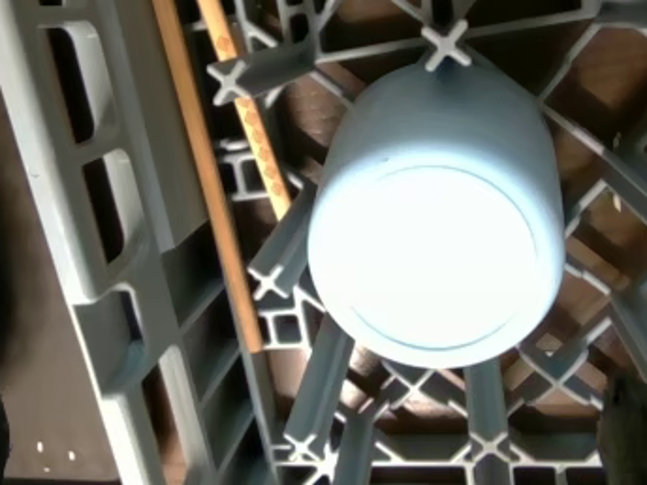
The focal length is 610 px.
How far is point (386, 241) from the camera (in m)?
0.135
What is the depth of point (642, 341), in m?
0.191
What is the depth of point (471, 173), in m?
0.127
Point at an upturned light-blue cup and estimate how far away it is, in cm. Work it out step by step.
Position in the image: (435, 211)
Edges: (309, 223), (560, 208)
Apparent size = √((560 - 309)² + (223 - 208)²) = 251 px
Physical size ≈ 5.5 cm
Depth = focal length · physical size / apparent size = 610 · 5.5 / 251 = 13.4 cm
